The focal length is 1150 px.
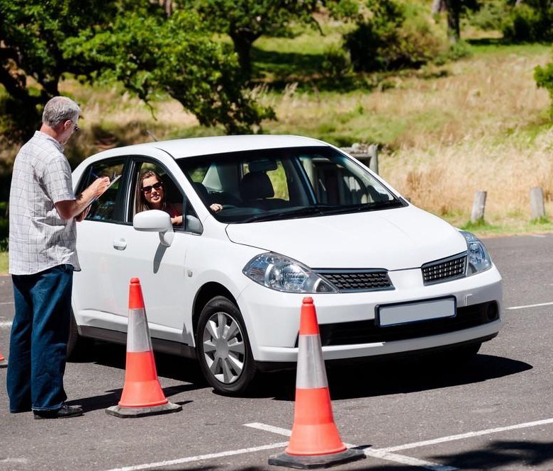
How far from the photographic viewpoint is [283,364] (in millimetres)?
7223

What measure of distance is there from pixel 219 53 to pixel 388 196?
2087 cm

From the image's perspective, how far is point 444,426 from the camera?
6.34 m

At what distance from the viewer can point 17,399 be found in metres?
7.46

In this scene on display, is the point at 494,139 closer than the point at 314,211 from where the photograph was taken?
No

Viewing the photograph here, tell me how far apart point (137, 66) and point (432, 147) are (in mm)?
7621

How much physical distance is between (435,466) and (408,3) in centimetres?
7581

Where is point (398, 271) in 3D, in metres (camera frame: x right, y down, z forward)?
(0.77, 0.23, 7.25)

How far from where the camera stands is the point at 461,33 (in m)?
75.1

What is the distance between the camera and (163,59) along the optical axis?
27.7 metres

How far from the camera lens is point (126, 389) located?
727 cm

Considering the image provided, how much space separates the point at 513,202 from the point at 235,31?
104 feet

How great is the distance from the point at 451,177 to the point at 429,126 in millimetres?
17214

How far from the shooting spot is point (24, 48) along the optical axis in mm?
28234

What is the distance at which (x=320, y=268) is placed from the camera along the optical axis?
714cm

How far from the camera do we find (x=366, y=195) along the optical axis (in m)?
8.66

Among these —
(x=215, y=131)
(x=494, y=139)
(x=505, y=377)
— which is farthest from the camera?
(x=215, y=131)

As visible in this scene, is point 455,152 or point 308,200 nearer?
point 308,200

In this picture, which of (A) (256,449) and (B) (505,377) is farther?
(B) (505,377)

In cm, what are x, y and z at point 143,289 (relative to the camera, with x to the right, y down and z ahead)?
(-97, 39, 838)

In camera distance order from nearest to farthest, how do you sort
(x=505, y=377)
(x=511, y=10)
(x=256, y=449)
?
(x=256, y=449) → (x=505, y=377) → (x=511, y=10)

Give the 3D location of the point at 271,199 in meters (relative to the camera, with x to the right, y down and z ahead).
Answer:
(-0.04, -0.26, 8.34)

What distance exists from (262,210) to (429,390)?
1.73m
